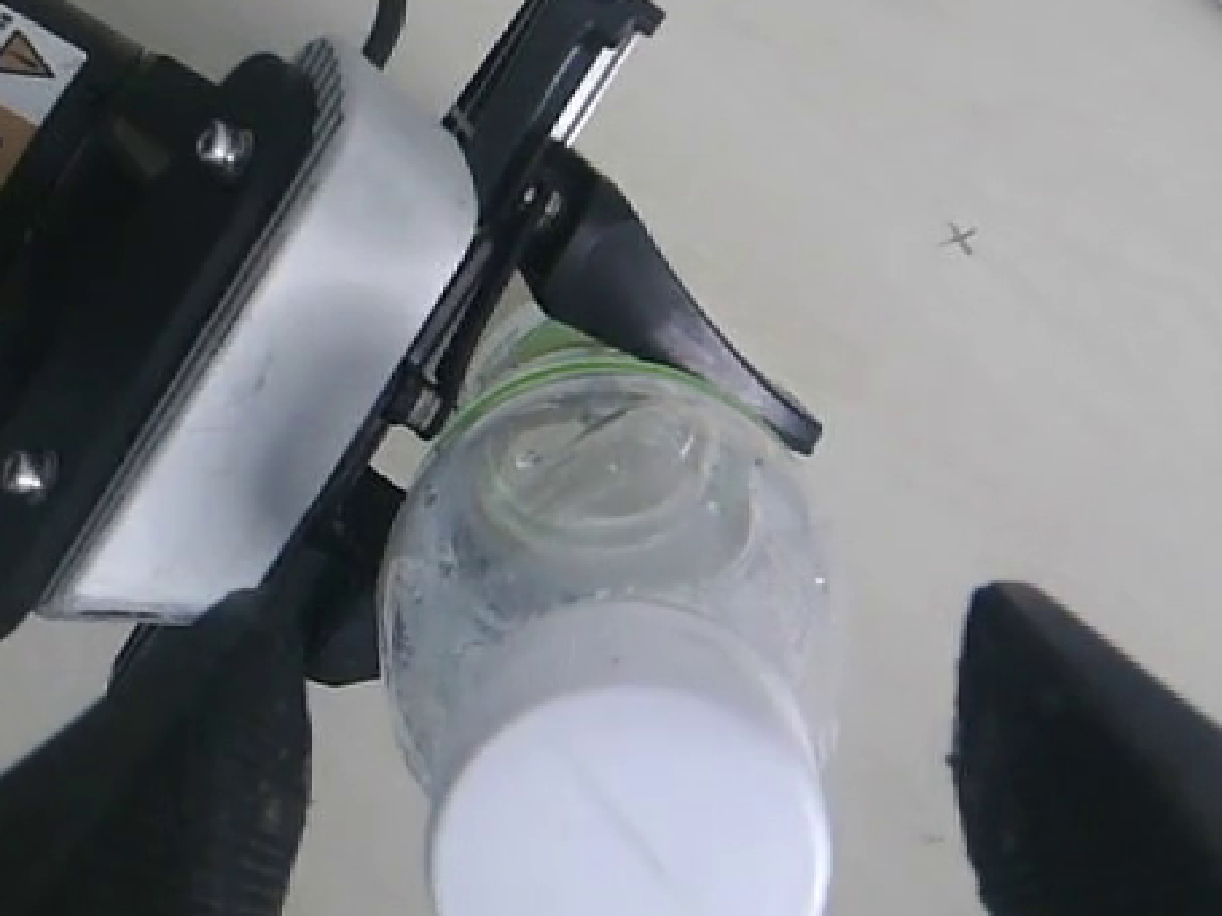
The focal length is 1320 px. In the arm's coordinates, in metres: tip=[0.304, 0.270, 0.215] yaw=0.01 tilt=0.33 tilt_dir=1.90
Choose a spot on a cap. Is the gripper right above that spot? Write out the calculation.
Cap: at (627, 836)
Where the gripper would land: (648, 640)
Gap right in the image ≈ -0.002 m
Gap up in the image ≈ -0.017 m
Image right, in the arm's axes = (cos(yaw), sin(yaw)) = (cos(0.01), sin(0.01)) = (1.000, 0.010)
Image up, in the arm's axes = (-sin(yaw), cos(yaw)) = (-0.010, 1.000)
Move = gap right × image right + gap up × image up = -0.002 × (1.000, 0.010) + (-0.017) × (-0.010, 1.000) = (-0.002, -0.017) m
New position = tip + move = (0.304, 0.270) + (-0.002, -0.017) = (0.302, 0.253) m
Length of the move = √((-0.002)² + (-0.017)²) = 0.017 m
Lined up (within 0.02 m)? 0.017 < 0.02, so yes
